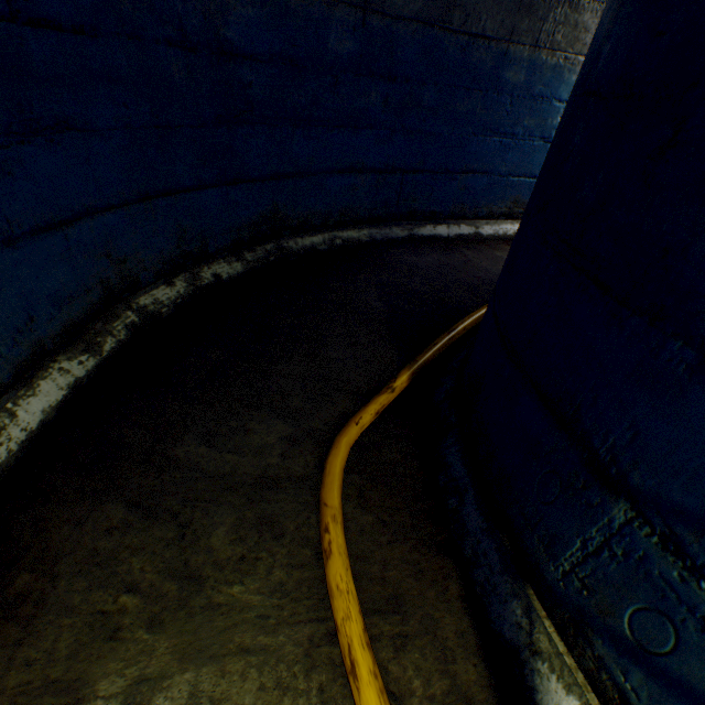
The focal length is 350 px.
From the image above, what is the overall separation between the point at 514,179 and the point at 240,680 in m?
4.29

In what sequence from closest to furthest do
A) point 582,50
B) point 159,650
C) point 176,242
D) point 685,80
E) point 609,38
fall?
point 685,80
point 609,38
point 159,650
point 176,242
point 582,50

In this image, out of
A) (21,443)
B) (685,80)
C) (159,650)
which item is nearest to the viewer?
(685,80)

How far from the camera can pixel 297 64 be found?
7.41 feet

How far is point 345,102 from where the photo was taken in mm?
2588

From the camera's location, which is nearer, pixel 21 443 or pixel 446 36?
pixel 21 443

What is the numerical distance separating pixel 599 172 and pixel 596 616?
98cm

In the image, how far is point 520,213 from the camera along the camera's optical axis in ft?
13.0

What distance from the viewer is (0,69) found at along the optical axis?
3.78ft

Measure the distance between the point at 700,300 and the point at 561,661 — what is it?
35.2 inches

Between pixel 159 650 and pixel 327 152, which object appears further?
pixel 327 152

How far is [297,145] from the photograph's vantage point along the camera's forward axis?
8.33 feet

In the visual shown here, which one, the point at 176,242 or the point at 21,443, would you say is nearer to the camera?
the point at 21,443

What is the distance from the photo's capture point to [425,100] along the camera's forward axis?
289cm

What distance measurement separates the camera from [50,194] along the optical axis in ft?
4.56

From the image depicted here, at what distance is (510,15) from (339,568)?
3.90 m

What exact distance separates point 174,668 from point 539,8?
14.6ft

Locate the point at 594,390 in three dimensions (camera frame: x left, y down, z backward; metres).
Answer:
(-0.52, 0.08, -0.76)

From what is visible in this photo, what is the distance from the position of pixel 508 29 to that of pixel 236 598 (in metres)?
4.05

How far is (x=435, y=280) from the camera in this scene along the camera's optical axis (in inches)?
114

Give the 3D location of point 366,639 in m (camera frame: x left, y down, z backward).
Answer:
(-0.04, 0.76, -0.93)

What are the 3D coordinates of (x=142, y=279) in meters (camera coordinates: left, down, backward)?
(1.17, -0.41, -1.97)

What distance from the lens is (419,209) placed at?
11.4 feet
